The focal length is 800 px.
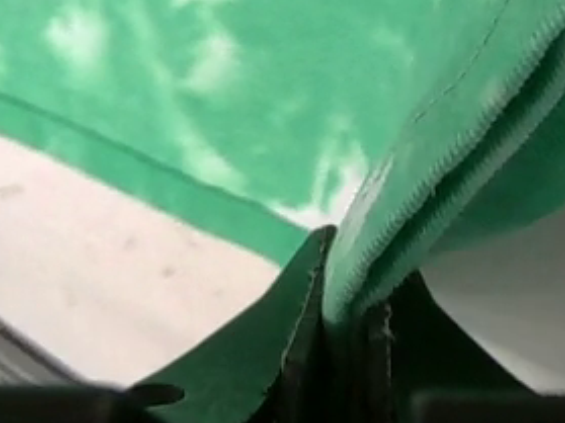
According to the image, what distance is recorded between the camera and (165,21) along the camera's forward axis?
8.21 inches

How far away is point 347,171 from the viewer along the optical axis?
0.633ft

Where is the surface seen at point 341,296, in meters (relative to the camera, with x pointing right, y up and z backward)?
(0.008, -0.011, -0.110)

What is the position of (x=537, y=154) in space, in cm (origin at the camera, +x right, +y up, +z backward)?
(4.8, 1.1, -14.5)

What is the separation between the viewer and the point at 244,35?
7.60 inches

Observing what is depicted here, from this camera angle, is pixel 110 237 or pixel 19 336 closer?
pixel 110 237

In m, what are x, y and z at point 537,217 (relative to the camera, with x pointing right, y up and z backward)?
(0.054, -0.001, -0.165)

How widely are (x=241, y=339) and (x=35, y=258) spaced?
12.27 inches

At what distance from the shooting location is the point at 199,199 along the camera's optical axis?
242 millimetres

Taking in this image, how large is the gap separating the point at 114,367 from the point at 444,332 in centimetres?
31.7

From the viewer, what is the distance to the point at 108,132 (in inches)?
9.99

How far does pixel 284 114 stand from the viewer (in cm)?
19.9

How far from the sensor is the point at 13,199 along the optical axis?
1.216 feet

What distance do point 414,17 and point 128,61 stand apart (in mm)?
99

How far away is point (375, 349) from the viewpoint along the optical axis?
0.313 feet

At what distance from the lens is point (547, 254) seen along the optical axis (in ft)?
0.57

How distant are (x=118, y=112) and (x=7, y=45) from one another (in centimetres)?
5.1

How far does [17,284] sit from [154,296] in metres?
0.13

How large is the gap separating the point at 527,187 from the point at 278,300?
67 mm
